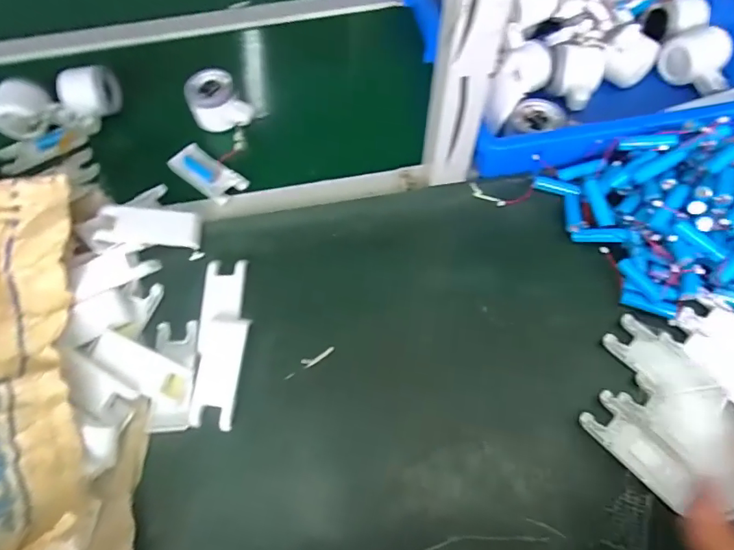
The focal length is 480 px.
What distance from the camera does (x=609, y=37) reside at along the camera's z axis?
588 mm

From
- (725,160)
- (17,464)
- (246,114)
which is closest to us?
(17,464)

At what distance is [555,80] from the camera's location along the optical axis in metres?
0.585

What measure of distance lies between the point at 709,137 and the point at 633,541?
382mm

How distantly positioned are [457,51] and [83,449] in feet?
1.510

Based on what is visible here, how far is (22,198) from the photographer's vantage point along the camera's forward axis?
42.2cm

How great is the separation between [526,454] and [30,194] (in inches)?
19.80

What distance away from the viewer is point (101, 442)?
16.59 inches

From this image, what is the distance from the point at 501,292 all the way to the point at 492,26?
0.831 ft

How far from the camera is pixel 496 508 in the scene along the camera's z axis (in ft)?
1.335

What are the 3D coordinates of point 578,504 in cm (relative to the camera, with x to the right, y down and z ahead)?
(17.8, 19.4, 40.9)

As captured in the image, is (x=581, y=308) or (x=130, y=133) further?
(x=130, y=133)

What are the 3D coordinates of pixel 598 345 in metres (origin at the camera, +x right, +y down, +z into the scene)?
(0.224, 0.068, 0.469)

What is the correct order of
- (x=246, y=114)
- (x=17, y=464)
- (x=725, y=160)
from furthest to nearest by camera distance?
1. (x=246, y=114)
2. (x=725, y=160)
3. (x=17, y=464)

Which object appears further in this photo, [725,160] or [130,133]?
[130,133]

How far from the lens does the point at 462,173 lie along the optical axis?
0.526m

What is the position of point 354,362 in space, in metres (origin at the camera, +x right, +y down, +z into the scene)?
(-0.012, 0.086, 0.467)

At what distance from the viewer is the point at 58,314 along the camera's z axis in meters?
0.467

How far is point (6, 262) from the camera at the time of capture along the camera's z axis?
44.6 centimetres

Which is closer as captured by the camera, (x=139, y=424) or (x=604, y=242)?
(x=139, y=424)

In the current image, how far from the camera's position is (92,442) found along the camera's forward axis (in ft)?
1.360

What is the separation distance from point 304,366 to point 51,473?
0.757 ft

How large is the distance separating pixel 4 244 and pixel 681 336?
2.104 ft
